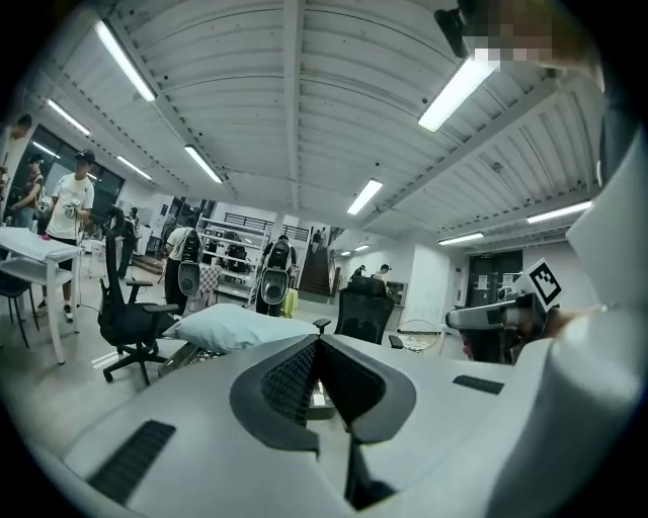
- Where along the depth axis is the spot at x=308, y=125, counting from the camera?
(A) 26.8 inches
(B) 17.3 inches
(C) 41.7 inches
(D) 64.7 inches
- D
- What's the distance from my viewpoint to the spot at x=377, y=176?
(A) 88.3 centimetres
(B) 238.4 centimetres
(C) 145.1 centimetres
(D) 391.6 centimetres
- B
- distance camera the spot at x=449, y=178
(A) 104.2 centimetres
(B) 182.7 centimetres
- B
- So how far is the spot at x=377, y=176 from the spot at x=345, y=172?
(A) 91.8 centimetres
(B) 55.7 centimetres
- B
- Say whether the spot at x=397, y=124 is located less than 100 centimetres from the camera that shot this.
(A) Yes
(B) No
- B
